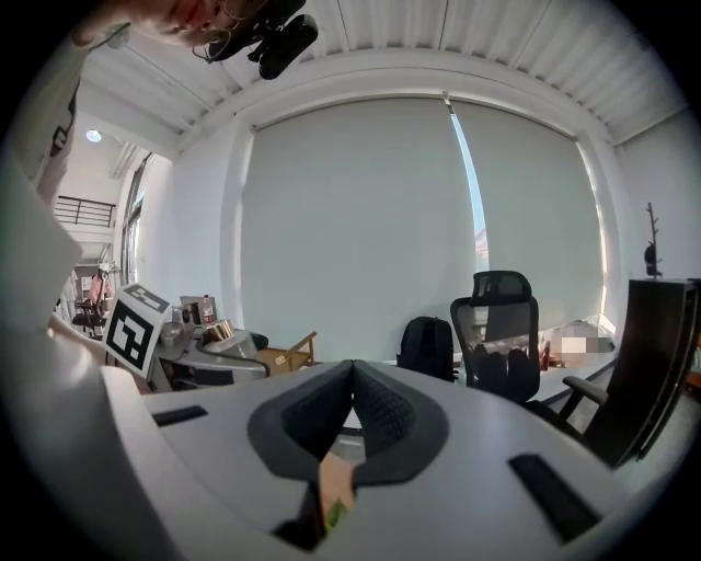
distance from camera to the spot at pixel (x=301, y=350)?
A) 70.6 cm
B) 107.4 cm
B
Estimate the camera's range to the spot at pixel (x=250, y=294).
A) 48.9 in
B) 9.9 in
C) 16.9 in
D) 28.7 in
A
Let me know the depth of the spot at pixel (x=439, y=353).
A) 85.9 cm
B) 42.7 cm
A
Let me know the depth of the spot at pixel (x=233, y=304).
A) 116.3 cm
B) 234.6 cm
A
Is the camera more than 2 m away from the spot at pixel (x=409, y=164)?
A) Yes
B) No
B
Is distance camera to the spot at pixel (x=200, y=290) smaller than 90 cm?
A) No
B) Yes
A
